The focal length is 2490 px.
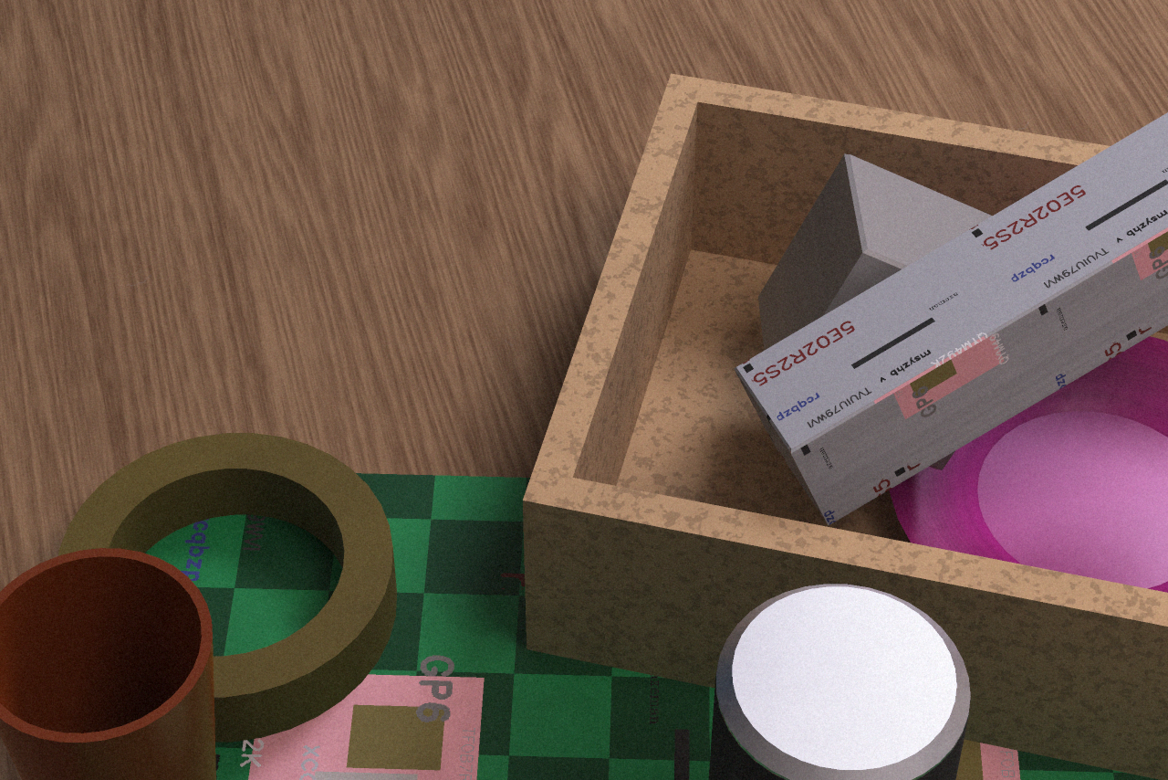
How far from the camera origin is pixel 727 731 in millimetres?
640

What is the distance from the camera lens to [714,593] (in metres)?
0.755

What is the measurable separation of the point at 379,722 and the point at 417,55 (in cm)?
32.3

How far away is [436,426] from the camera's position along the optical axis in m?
0.868

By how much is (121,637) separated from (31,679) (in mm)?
28

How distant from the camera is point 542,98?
98.3cm

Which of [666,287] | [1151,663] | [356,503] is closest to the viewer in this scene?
[1151,663]

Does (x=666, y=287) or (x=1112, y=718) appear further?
(x=666, y=287)

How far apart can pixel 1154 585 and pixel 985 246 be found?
5.27 inches

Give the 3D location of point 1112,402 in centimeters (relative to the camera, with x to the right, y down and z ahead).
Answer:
(18.2, 0.4, 86.0)

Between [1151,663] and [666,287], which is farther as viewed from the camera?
[666,287]

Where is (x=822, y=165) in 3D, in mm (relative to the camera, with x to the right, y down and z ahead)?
(83, -78, 872)

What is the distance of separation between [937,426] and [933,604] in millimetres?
55

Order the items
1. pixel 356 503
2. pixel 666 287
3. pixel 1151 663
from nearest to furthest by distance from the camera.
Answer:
pixel 1151 663
pixel 356 503
pixel 666 287

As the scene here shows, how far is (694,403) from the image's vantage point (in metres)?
0.868

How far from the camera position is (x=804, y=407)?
745mm

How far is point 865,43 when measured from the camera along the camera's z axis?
39.60 inches

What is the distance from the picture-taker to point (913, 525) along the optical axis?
81.3 centimetres

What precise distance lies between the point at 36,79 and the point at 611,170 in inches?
9.22

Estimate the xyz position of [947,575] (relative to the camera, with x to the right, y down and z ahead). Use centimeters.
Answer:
(10.6, 5.4, 72.6)

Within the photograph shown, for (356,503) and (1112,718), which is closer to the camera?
(1112,718)

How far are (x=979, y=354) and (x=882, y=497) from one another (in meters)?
0.112

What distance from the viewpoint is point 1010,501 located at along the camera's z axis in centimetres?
83.3
